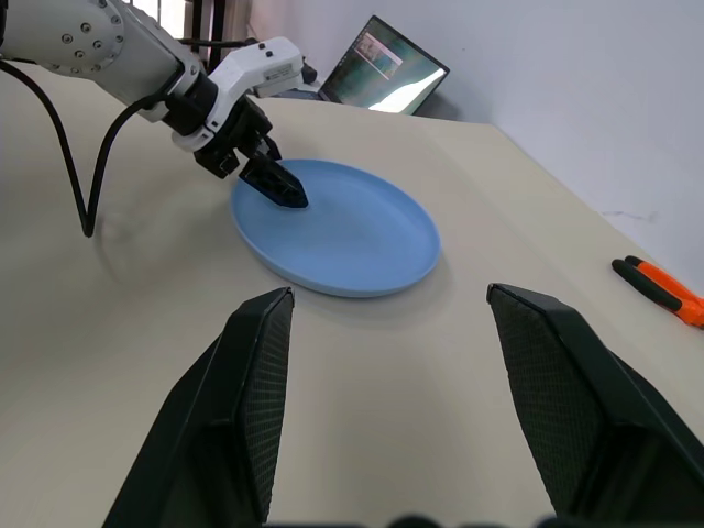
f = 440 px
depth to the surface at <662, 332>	42.0 cm
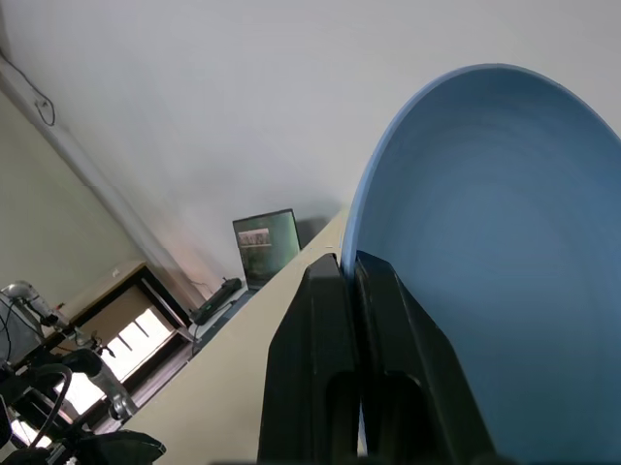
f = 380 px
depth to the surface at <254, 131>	89.4 cm
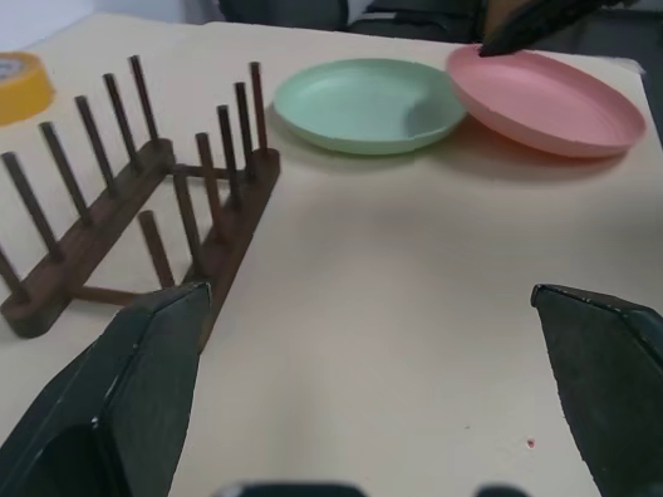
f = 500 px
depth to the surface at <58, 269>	30.0 cm
